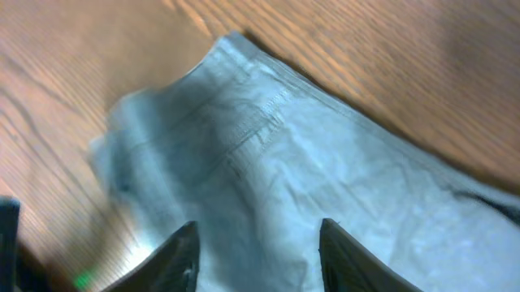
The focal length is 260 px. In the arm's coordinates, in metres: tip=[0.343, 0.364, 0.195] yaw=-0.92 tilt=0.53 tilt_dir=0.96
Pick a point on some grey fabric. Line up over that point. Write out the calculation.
Grey fabric: pixel (236, 151)
Going straight down, the gripper lands at: (290, 190)
Error right in the image: about -0.061 m
Error up in the image: about 0.042 m
Image right, in the arm's axes = (cos(yaw), sin(yaw)) = (cos(-0.92), sin(-0.92)) = (0.606, -0.796)
Image up, in the arm's axes = (-sin(yaw), cos(yaw)) = (0.796, 0.606)
Move = error right * image right + error up * image up = -0.061 * (0.606, -0.796) + 0.042 * (0.796, 0.606) = (-0.004, 0.074) m
Target = tip + move = (0.343, 0.364) + (-0.004, 0.074) = (0.339, 0.438) m
Length of the move = sqrt((-0.004)^2 + 0.074^2) = 0.074 m
Lined up before the move (within 0.02 m)? 0.074 >= 0.02, so no
